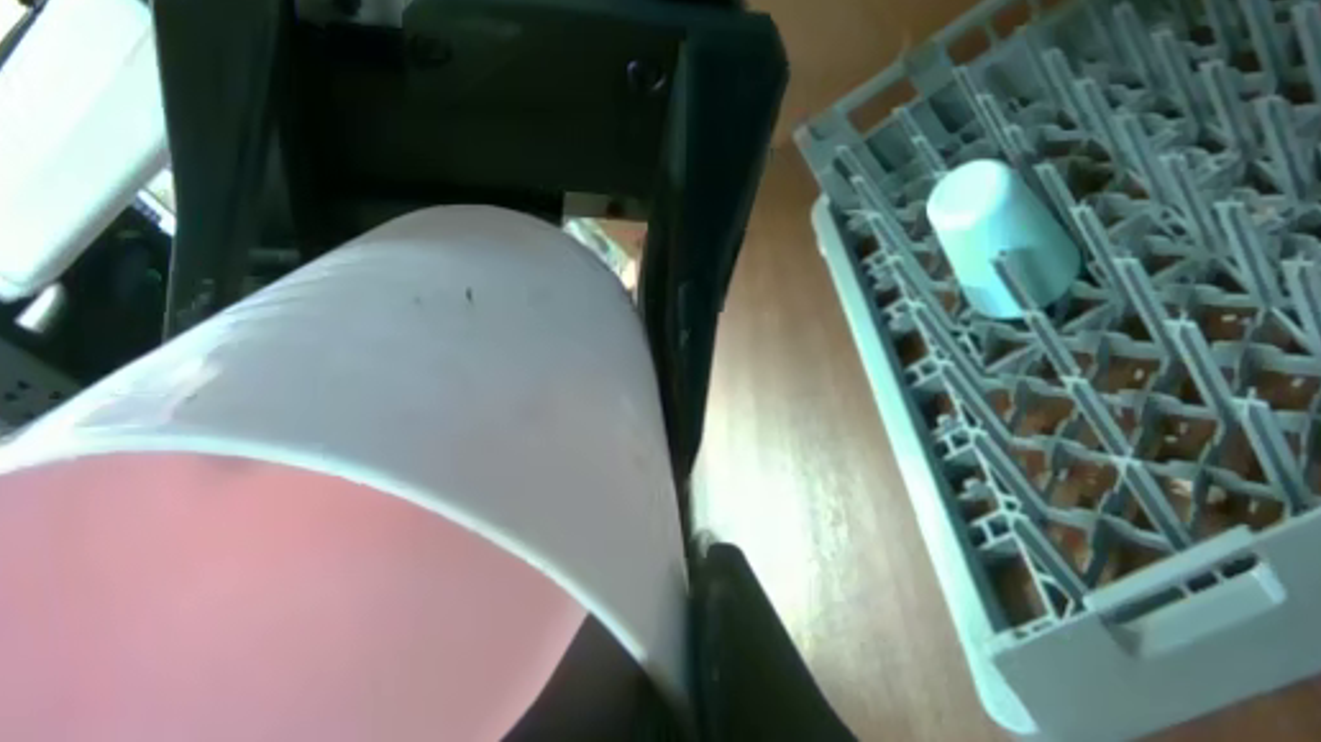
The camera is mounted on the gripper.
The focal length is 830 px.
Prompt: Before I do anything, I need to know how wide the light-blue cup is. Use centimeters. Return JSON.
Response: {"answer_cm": 7}

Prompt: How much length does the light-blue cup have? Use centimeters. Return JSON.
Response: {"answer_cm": 10}

